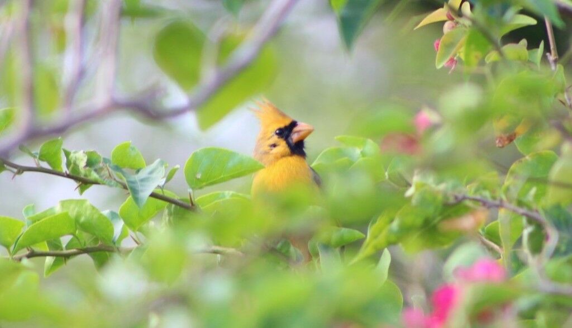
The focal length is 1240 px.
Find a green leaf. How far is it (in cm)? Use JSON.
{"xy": [238, 83], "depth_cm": 101.9}
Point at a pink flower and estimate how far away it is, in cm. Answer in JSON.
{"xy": [482, 272], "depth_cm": 96.7}
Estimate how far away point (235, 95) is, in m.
1.021
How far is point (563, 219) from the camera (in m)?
1.042
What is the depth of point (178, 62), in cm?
101.0
